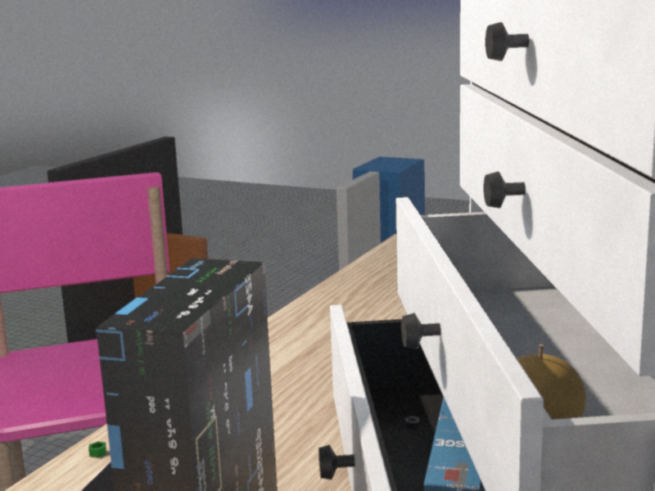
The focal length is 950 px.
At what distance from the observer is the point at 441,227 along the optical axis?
93.8cm

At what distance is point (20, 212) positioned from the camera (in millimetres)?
2140

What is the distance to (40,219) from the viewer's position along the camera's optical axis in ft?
7.08

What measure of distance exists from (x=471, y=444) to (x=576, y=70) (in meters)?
0.25

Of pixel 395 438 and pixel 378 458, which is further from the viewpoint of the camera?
pixel 395 438

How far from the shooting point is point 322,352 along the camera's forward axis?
1.12m

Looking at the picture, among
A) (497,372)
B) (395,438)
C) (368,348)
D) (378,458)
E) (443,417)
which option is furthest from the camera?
(368,348)

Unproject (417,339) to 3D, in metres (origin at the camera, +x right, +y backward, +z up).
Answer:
(0.068, -0.720, -0.071)

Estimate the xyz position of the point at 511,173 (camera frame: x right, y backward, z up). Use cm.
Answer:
(14.3, -74.1, 5.6)

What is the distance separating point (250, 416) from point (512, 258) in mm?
342

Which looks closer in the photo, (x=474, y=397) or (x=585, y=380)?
(x=474, y=397)

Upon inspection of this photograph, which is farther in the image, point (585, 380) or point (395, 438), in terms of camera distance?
point (395, 438)

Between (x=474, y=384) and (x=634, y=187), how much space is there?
18.2 centimetres

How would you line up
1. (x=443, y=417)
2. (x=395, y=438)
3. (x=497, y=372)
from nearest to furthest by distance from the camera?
(x=497, y=372) → (x=443, y=417) → (x=395, y=438)

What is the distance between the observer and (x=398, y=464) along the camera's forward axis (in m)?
0.85

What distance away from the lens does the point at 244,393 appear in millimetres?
728

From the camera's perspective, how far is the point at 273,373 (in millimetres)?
1063

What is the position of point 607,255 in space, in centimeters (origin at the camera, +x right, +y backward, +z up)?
(15.9, -54.0, -0.6)

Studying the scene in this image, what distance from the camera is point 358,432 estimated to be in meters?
0.71

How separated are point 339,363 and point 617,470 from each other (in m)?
0.38

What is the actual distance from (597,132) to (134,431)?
0.36m

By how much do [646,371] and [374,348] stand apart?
48.2 centimetres

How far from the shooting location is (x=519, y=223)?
725 mm
